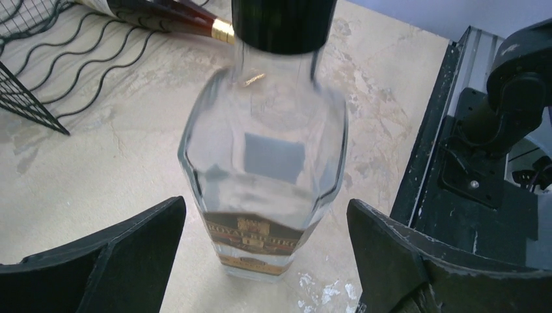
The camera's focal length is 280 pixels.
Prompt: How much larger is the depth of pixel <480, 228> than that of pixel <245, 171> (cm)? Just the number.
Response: 20.1

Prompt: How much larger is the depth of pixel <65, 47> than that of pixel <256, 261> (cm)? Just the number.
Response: 20.9

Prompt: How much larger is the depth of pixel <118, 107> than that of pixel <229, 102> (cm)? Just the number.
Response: 25.5

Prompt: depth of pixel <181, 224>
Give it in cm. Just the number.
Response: 14.3

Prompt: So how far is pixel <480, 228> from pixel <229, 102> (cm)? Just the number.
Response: 32.9

